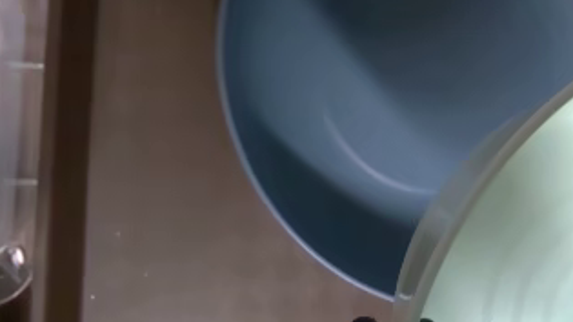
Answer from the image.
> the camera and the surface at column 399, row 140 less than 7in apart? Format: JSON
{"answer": false}
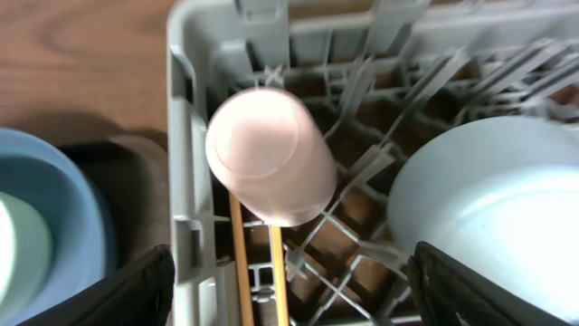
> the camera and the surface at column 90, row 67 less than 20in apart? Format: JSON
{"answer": true}
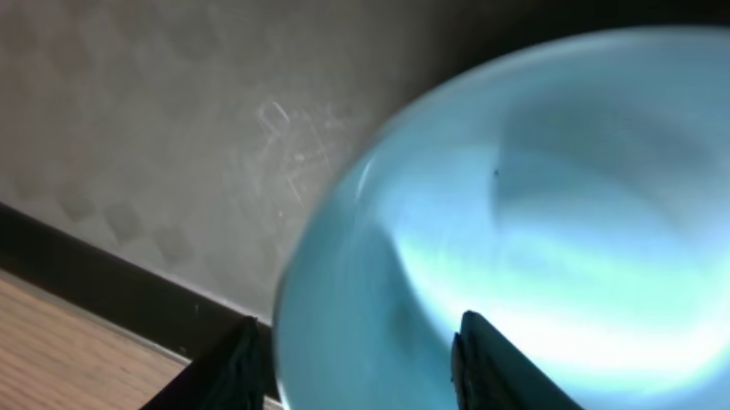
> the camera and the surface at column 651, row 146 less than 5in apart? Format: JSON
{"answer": true}
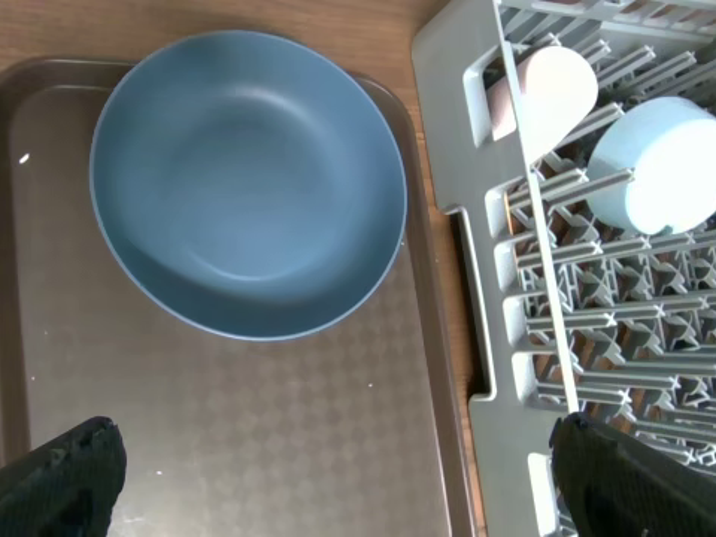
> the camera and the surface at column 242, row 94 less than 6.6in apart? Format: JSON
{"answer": false}
